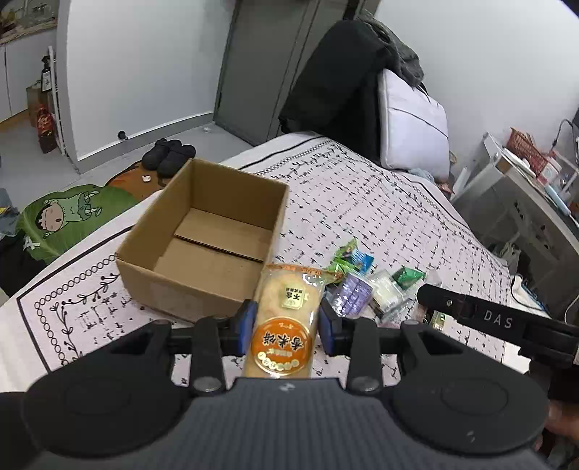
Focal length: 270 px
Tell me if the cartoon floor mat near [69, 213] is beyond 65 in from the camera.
Nope.
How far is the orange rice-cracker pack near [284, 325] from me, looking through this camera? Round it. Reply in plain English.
Somewhere near 5 in.
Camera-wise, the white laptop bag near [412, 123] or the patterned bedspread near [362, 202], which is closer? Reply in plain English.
The patterned bedspread sits closer.
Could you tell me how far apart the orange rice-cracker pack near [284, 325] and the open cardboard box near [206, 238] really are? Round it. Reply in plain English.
I get 11 in.
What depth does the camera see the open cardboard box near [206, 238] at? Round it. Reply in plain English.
Around 15 in.
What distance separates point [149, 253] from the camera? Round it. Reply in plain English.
12 in, roughly.
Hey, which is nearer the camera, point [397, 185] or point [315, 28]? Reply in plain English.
Pretty sure it's point [397, 185].
